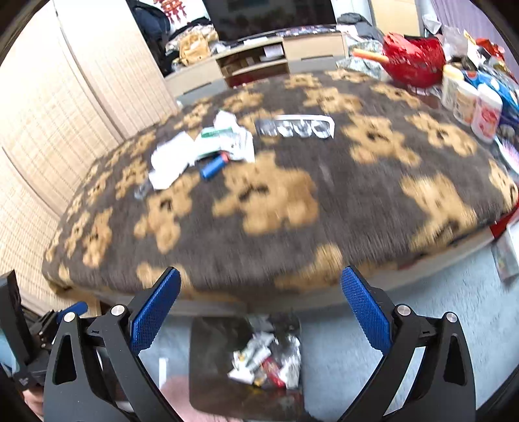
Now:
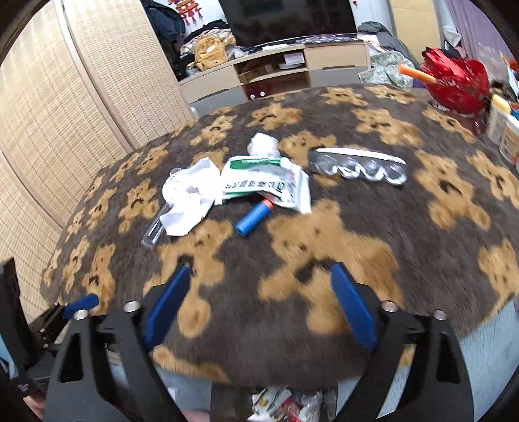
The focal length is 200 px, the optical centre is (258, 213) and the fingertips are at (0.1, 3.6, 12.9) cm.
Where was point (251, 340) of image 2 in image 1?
[206, 244]
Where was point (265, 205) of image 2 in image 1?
[222, 159]
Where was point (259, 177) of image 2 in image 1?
[218, 141]
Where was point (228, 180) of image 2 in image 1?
[198, 147]
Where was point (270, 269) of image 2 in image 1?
[222, 197]
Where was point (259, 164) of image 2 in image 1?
[219, 132]
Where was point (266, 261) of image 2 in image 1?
[220, 193]
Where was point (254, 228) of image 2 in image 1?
[214, 174]
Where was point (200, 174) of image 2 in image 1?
[176, 142]
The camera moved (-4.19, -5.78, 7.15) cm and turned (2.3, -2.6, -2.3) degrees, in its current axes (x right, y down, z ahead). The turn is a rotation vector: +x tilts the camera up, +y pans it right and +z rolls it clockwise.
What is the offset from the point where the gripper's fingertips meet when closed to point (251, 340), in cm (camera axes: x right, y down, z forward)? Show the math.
Same point in image 1: (206, 244)
Lens distortion: too large to triangulate
Depth ≈ 12.8 cm
Right of the camera ≈ -0.5 cm
Down from the camera ≈ 9.5 cm
Offset = (right, down, depth) − fingertips = (-0.5, 9.5, 12.8) − (0.1, 3.6, 12.9) = (-0.6, 5.9, -0.1) cm
Would closing now pinch that exact spot? no
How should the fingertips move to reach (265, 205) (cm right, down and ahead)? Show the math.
Same point in image 1: (222, 159)
Lens distortion: too large to triangulate
Depth ≈ 19.9 cm
Right of the camera = (x − centre x) × depth ÷ focal length = (265 − 258) × 19.9 ÷ 200 = 0.7 cm
Down from the camera = (y − centre y) × depth ÷ focal length = (205 − 213) × 19.9 ÷ 200 = -0.8 cm
Offset = (right, down, depth) − fingertips = (0.7, -0.8, 19.9) − (0.1, 3.6, 12.9) = (0.6, -4.4, 7.0) cm
Would closing now pinch that exact spot? no
